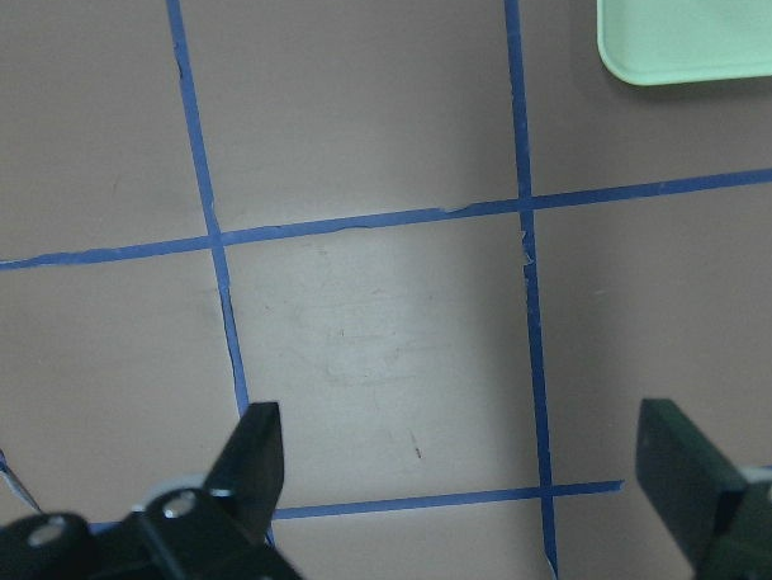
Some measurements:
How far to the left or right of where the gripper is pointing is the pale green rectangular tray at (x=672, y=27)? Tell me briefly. 6.4 inches to the right, approximately.
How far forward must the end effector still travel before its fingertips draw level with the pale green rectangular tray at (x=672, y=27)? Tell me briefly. I'd say 11.7 inches.
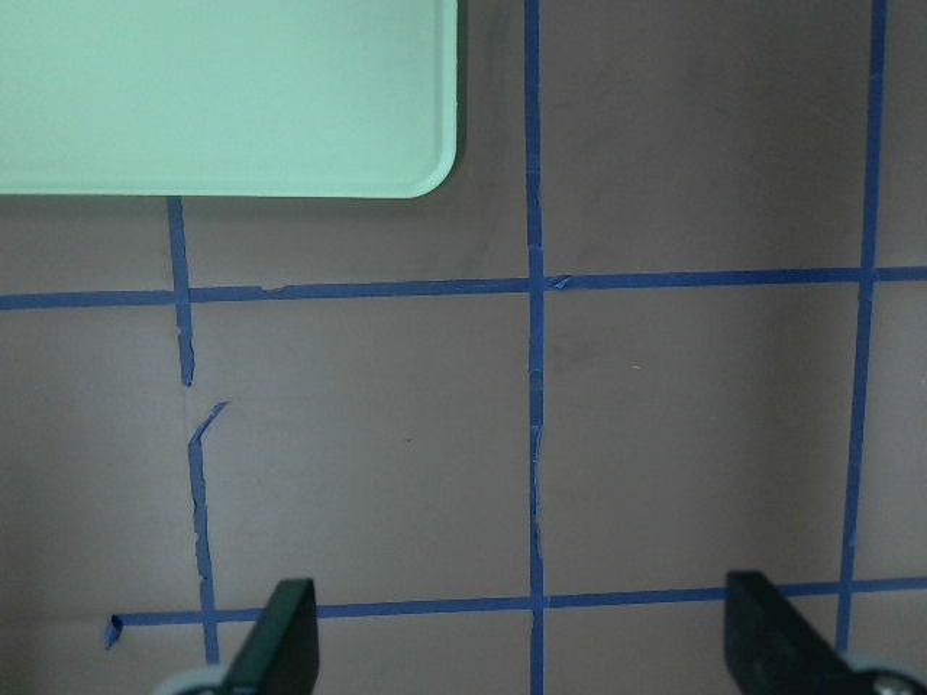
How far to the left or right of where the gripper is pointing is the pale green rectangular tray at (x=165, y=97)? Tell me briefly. 8.3 inches to the left, approximately.
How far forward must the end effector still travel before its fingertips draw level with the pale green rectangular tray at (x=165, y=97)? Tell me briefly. I'd say 11.7 inches.
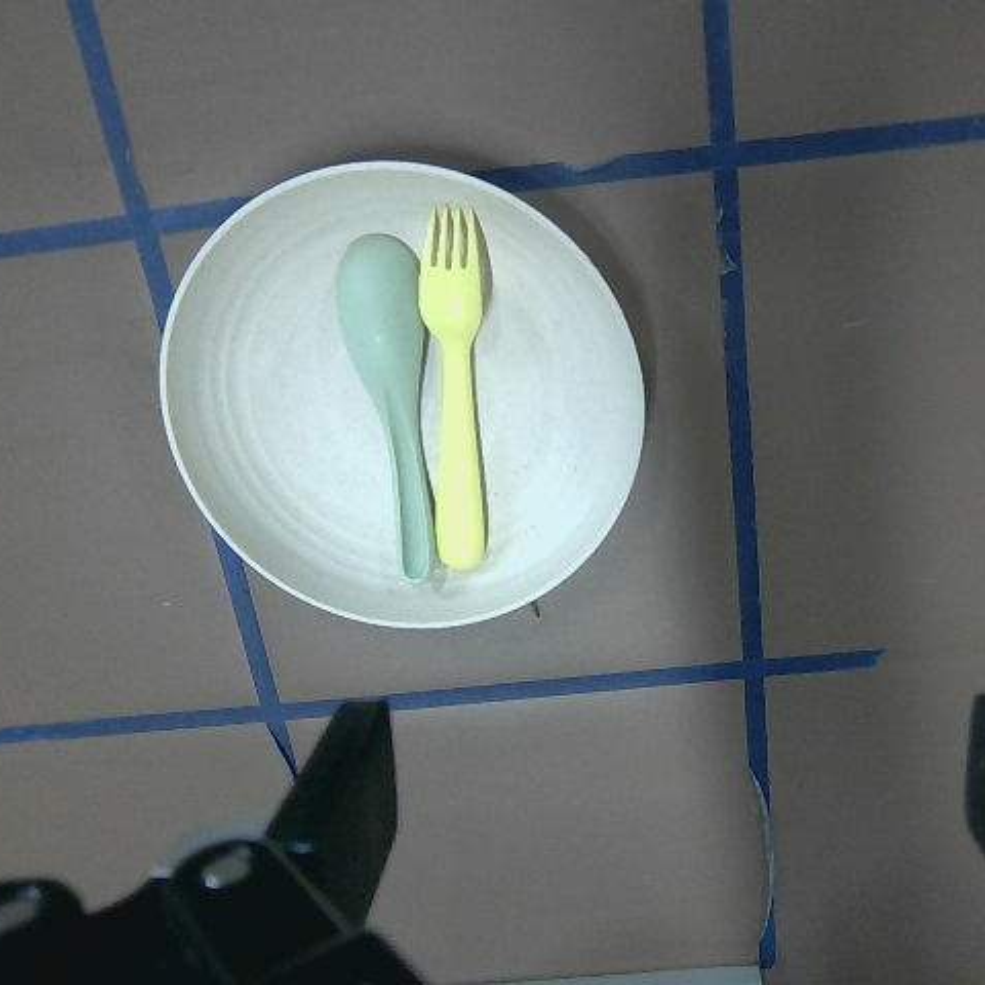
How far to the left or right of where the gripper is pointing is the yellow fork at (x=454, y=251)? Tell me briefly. 3.1 inches to the left, approximately.
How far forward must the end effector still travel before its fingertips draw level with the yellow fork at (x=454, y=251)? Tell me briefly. I'd say 9.7 inches.
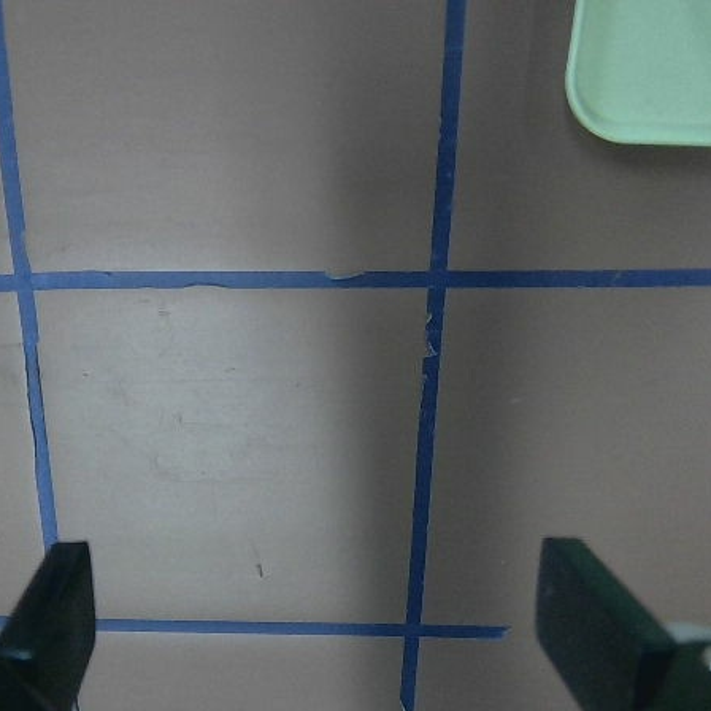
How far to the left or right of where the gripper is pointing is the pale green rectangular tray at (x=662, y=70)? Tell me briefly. 7.5 inches to the right, approximately.
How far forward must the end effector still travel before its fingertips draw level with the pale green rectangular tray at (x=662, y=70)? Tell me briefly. I'd say 10.4 inches.
